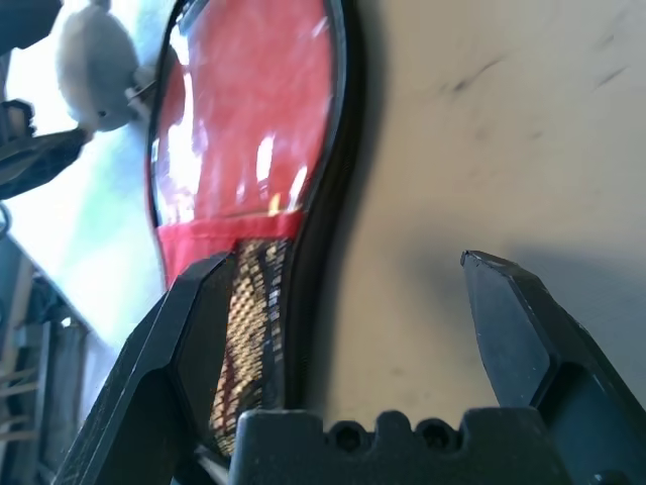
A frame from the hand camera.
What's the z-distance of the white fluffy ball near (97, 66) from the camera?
30 centimetres

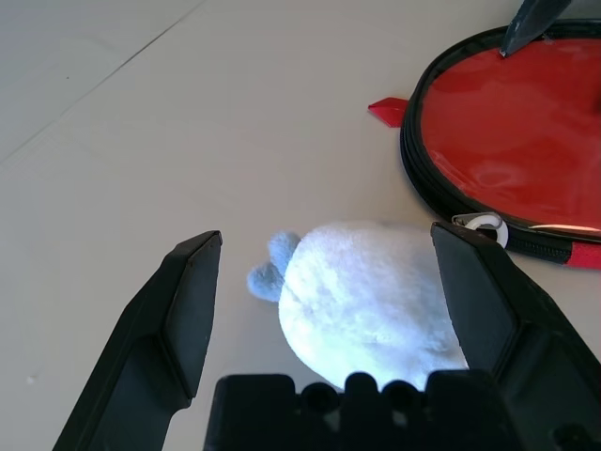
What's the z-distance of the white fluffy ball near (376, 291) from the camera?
17 centimetres

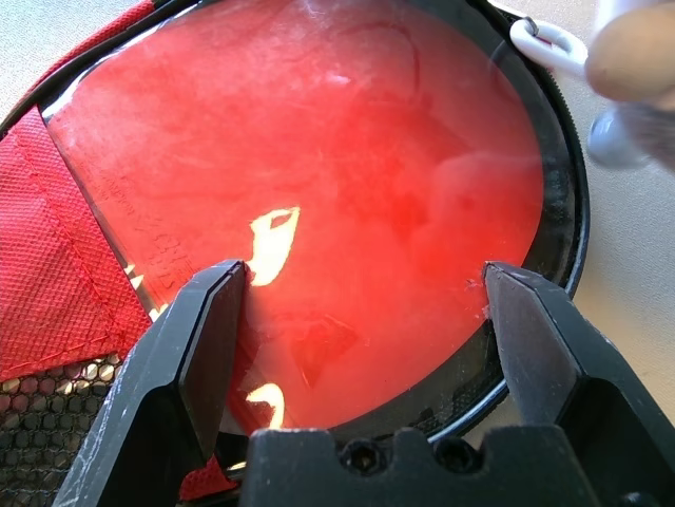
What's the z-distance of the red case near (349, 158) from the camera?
14 centimetres

